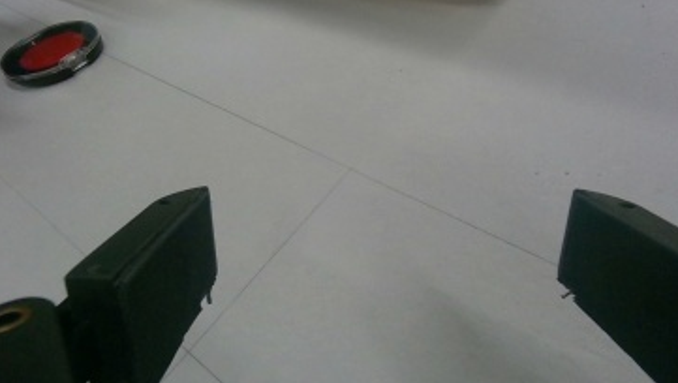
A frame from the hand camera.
- what is distance of point (25,92) to the camera
- Approximately 9.9 in
- Which sits in front relative to the camera, the disc at (51,51) or point (444,282)?
- Point (444,282)
- Can you estimate how far point (577,216) is from the disc at (51,51)?
- Approximately 12.2 in
- What is the distance between point (25,92) and point (342,186), measured point to point?
- Approximately 8.6 in
- Would you say point (493,245) lies more than 2 in from where the camera is?
- Yep
- how far away is point (76,201) from the camera in this shot
- Approximately 7.5 in
- Range to point (577,216)?
- Approximately 3.4 in
- please estimate depth for point (342,186)
- Approximately 6.8 in
